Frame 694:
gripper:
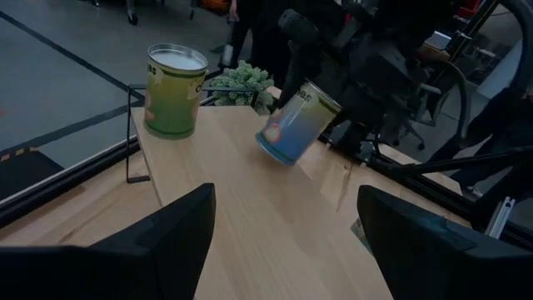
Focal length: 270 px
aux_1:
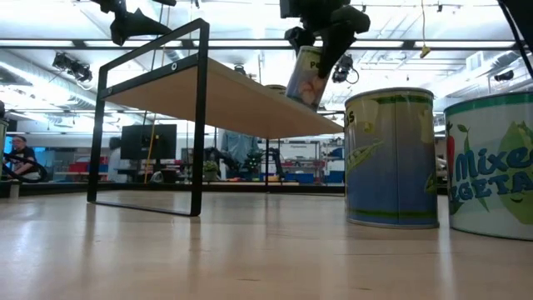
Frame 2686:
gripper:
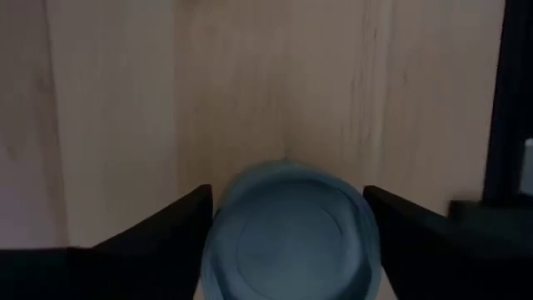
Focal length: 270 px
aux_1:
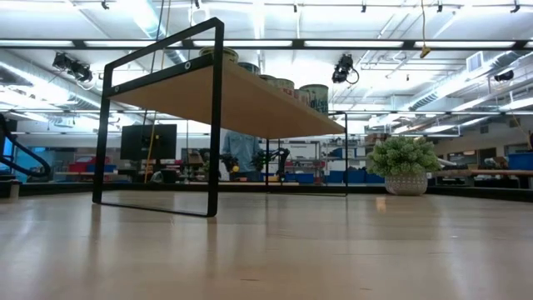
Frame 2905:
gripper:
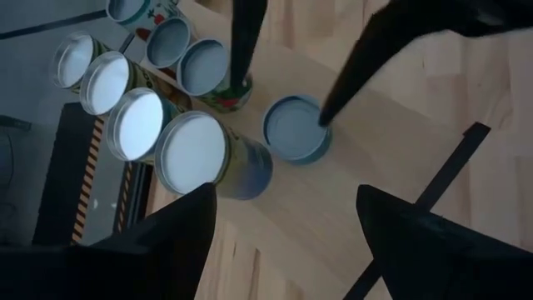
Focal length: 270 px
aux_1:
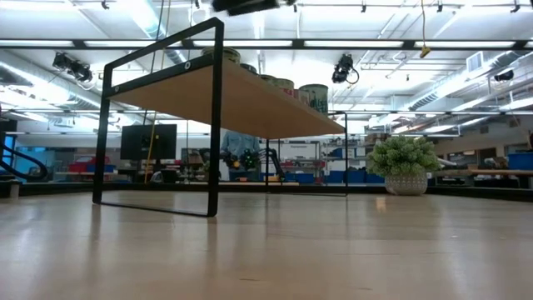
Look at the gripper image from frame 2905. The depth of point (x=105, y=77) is 273 mm.
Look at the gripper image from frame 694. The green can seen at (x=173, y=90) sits 311 mm from the camera.
